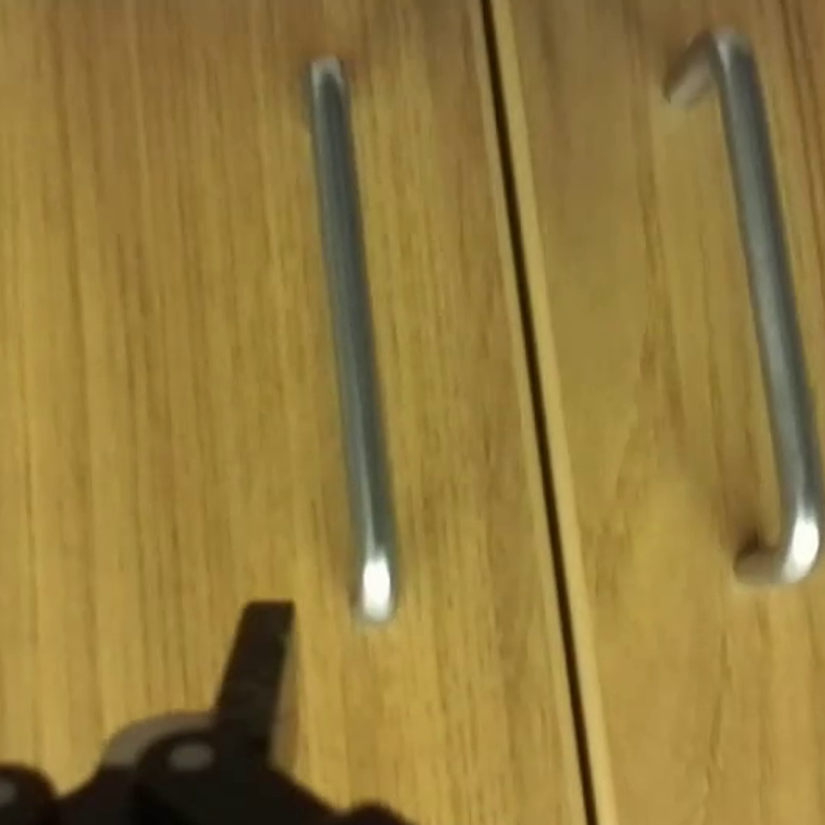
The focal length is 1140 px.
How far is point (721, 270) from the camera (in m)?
0.238
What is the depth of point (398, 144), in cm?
23.9
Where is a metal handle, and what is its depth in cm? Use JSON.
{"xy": [367, 474], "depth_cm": 21.2}
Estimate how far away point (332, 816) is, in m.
0.098
